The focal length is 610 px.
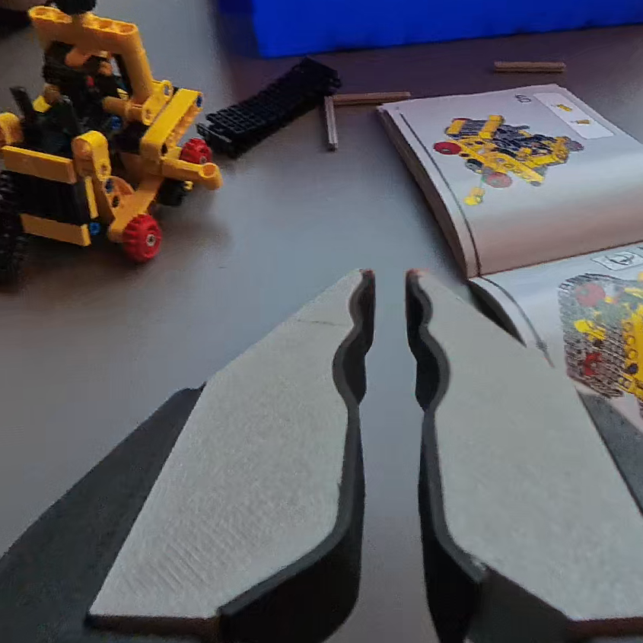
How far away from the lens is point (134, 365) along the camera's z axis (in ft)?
0.718

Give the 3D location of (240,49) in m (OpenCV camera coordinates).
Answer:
(-0.043, -0.150, 0.350)

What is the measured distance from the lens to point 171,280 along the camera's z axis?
0.244 m

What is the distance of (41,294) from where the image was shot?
0.242m

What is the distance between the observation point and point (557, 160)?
257 mm

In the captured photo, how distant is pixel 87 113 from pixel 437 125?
0.481 ft

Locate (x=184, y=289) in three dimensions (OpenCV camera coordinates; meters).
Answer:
(-0.050, -0.012, 0.241)

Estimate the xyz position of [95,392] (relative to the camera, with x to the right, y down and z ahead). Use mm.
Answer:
(-73, 24, 213)

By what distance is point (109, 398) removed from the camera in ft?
0.694

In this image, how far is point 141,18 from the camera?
0.375m

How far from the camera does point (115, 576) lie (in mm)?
71

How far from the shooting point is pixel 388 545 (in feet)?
0.572

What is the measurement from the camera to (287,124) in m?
0.304
